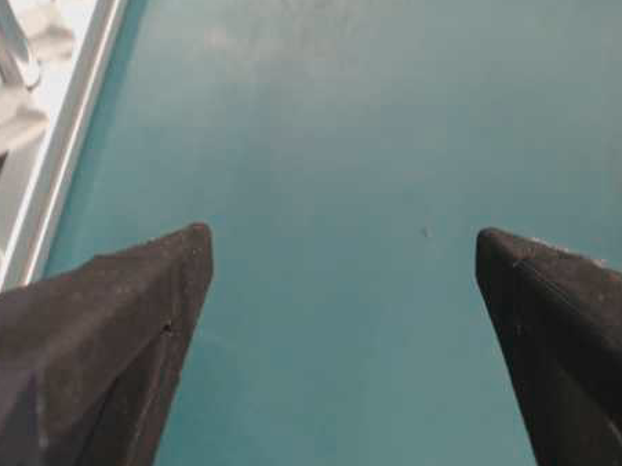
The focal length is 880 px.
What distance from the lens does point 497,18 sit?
0.328 meters

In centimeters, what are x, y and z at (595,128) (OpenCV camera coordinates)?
(10.1, -3.7, 30.9)

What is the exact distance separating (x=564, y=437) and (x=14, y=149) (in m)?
0.195

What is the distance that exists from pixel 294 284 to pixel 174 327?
135mm

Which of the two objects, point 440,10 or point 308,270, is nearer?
point 308,270

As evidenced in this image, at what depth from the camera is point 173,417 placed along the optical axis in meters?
0.262

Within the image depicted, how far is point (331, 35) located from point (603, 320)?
0.232 meters

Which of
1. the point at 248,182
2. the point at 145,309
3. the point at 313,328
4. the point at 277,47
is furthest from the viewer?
the point at 277,47

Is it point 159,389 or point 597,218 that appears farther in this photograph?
point 597,218

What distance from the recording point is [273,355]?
0.271 m

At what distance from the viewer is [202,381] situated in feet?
0.874

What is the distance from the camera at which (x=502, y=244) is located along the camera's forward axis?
14.8 cm

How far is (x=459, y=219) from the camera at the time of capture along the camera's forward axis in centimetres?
29.2

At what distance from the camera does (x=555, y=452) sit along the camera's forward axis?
0.419ft

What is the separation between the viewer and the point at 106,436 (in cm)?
13.1

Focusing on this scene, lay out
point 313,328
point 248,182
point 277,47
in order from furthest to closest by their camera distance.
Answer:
point 277,47
point 248,182
point 313,328

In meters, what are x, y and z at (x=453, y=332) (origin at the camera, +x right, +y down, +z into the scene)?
(0.044, 0.031, 0.275)

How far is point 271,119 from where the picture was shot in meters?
0.306

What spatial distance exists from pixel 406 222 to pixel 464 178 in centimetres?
2.7

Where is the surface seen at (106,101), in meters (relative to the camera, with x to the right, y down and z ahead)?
(-0.072, -0.046, 0.307)

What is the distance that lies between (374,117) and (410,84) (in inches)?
0.78

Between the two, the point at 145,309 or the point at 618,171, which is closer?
the point at 145,309

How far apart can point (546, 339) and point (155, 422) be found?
0.200 feet
